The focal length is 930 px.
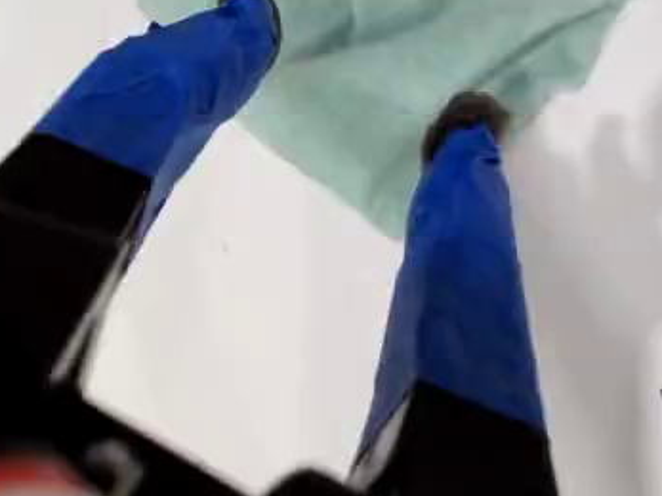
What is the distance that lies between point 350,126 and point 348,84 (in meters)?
0.018

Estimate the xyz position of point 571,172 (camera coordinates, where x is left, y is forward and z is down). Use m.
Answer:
(-0.094, 0.358, -0.029)

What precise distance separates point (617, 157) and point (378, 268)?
10.9 cm

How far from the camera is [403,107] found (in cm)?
38.3

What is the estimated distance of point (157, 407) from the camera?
42.9 centimetres

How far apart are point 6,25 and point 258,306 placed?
20.4 centimetres

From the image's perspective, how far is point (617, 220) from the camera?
1.145 feet

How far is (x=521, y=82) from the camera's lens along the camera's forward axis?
0.360 metres

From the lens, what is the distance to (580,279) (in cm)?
35.2

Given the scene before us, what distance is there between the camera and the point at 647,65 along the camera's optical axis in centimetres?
34.2

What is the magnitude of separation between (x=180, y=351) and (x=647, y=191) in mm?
214

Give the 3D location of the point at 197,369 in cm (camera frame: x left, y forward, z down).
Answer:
(5.8, 42.4, 5.3)

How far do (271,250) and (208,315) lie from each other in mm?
41

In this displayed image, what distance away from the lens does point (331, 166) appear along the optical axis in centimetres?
39.7

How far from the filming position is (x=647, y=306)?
33.5cm

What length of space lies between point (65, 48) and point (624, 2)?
0.271 meters

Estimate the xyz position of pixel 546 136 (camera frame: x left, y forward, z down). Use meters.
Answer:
(-0.085, 0.363, -0.044)

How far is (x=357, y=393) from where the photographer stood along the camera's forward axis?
395 mm
